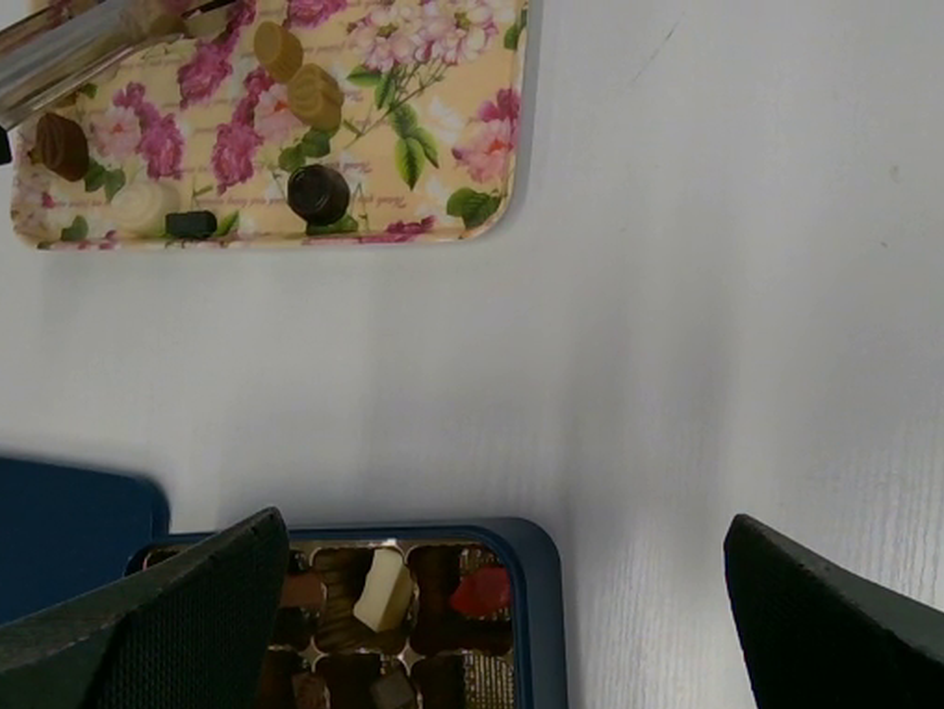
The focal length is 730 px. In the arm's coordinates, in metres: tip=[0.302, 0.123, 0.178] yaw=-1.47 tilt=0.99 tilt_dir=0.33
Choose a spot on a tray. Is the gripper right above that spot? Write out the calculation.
Tray: at (190, 116)
Going straight down, the gripper lands at: (637, 519)
Gap right in the image ≈ -0.229 m
Gap up in the image ≈ 0.206 m
Image right, in the arm's axes = (cos(yaw), sin(yaw)) = (cos(-1.47), sin(-1.47)) = (0.101, -0.995)
Image up, in the arm's axes = (-sin(yaw), cos(yaw)) = (0.995, 0.101)
Move = gap right × image right + gap up × image up = -0.229 × (0.101, -0.995) + 0.206 × (0.995, 0.101) = (0.182, 0.249) m
Goal = tip + move = (0.302, 0.123) + (0.182, 0.249) = (0.484, 0.372) m
Distance to move = √(0.182² + 0.249²) = 0.308 m
Lined up (within 0.02 m)? 0.308 ≥ 0.02, so no
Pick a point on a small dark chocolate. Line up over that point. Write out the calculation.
Small dark chocolate: at (318, 190)
Going straight down, the gripper lands at: (637, 519)
Gap right in the image ≈ -0.143 m
Gap up in the image ≈ 0.150 m
Image right, in the arm's axes = (cos(yaw), sin(yaw)) = (cos(-1.47), sin(-1.47)) = (0.101, -0.995)
Image up, in the arm's axes = (-sin(yaw), cos(yaw)) = (0.995, 0.101)
Move = gap right × image right + gap up × image up = -0.143 × (0.101, -0.995) + 0.150 × (0.995, 0.101) = (0.135, 0.157) m
Goal = tip + move = (0.302, 0.123) + (0.135, 0.157) = (0.437, 0.280) m
Distance to move = √(0.135² + 0.157²) = 0.207 m
Lined up already (within 0.02 m)? 0.207 ≥ 0.02, so no
